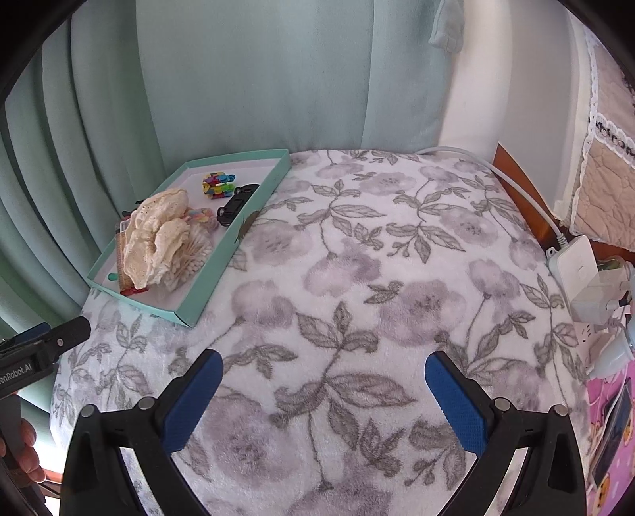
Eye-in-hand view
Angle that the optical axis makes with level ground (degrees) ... 47°
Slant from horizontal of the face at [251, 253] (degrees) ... 0°
